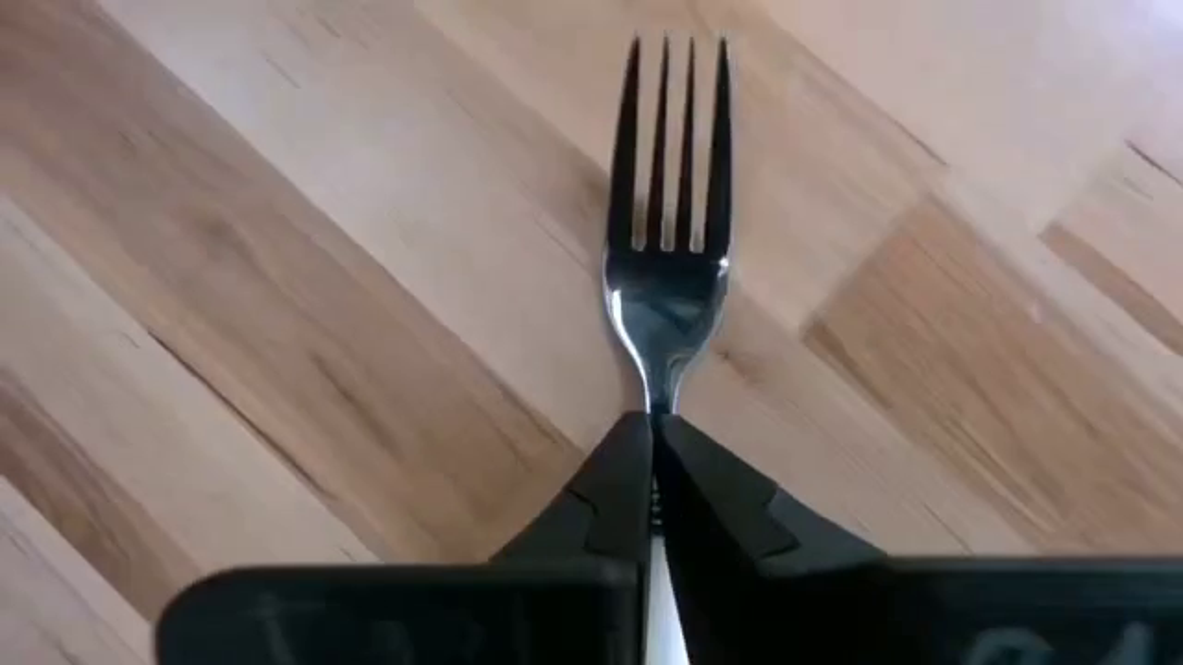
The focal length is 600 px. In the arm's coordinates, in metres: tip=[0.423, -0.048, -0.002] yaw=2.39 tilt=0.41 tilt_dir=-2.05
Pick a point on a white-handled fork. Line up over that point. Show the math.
White-handled fork: at (670, 278)
Going straight down, the gripper lands at: (660, 429)
Offset right in the picture: about 0.002 m
Offset up in the picture: about 0.030 m
Picture right, in the arm's axes = (cos(yaw), sin(yaw)) = (cos(2.39), sin(2.39)) = (-0.731, 0.683)
Picture up, in the arm's axes = (-sin(yaw), cos(yaw)) = (-0.683, -0.731)
Move = offset right * picture right + offset up * picture up = 0.002 * (-0.731, 0.683) + 0.030 * (-0.683, -0.731) = (-0.022, -0.021) m
Target = tip + move = (0.423, -0.048) + (-0.022, -0.021) = (0.401, -0.069) m
Length of the move = sqrt((-0.022)^2 + (-0.021)^2) = 0.030 m
Lined up to begin with (within 0.02 m)? 0.030 >= 0.02, so no
